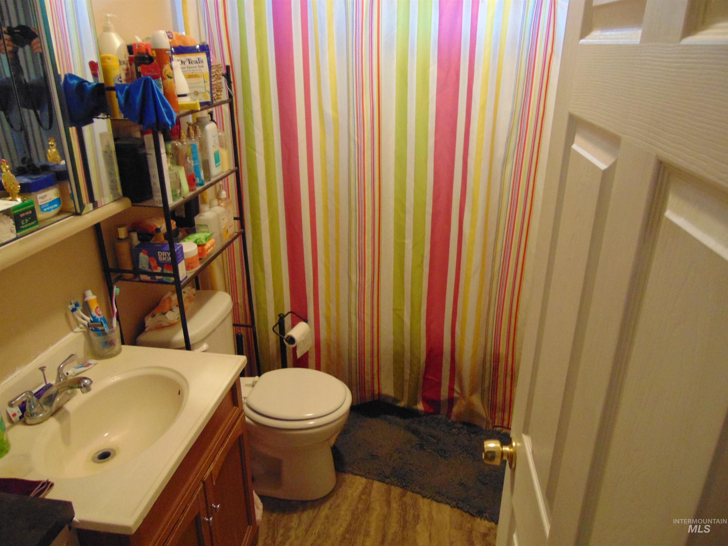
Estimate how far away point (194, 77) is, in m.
1.731
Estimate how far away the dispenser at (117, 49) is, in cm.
147.7
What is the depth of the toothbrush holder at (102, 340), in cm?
160.8
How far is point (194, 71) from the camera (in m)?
1.731
